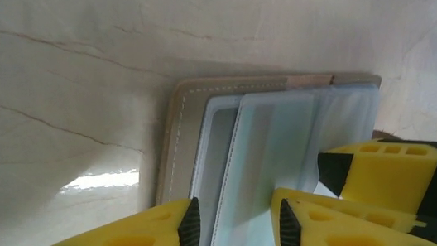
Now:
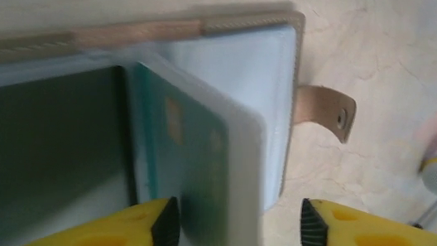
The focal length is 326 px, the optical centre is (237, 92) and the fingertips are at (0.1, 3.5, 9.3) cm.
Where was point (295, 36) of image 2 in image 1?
[377, 91]
